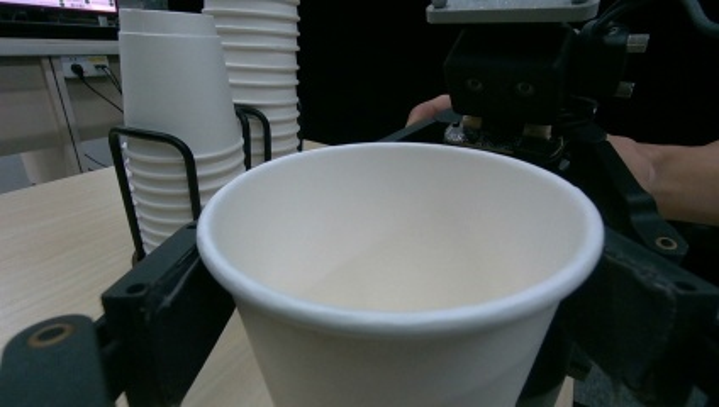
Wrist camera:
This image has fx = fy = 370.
Q1. hey which is further back, the surface at [87, 122] or the cup at [399, 255]
A1. The surface at [87, 122]

Q2. Camera distance of the surface at [394, 233]?
A2. 118 millimeters

Q3. Give me the depth of the surface at [511, 241].
A3. 89 millimeters

Q4. Between the surface at [426, 285] and the surface at [197, 129], how much farther out is the latter?
A4. 137 millimeters

Q5. Give the depth of the surface at [144, 143] relative to the camera.
A5. 250 millimeters

